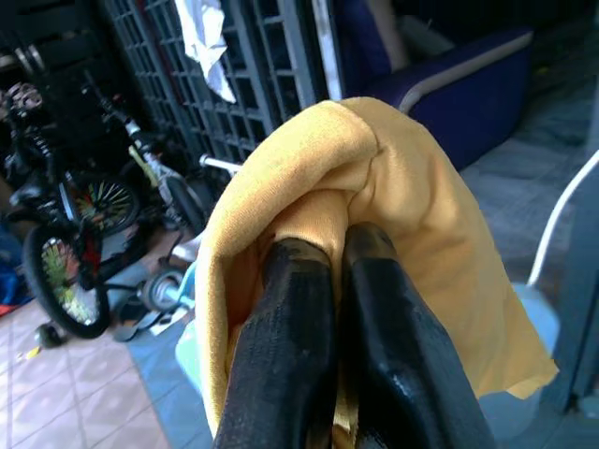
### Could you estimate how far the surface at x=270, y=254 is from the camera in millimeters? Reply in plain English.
Roughly 80 mm from the viewpoint.

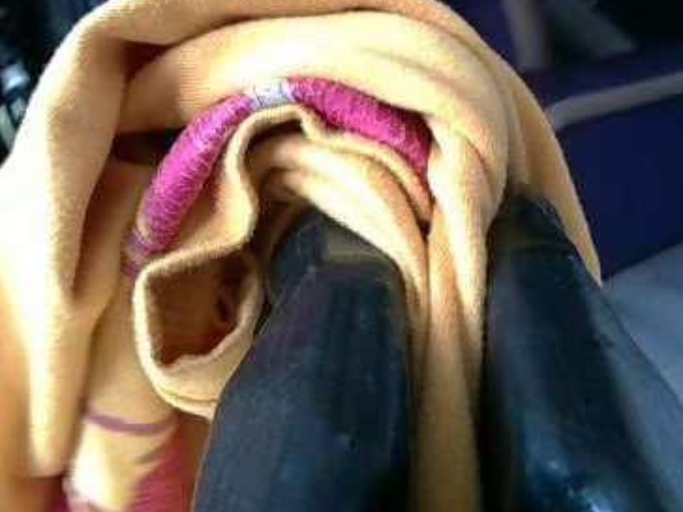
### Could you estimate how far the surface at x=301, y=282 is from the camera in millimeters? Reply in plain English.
Roughly 72 mm from the viewpoint.

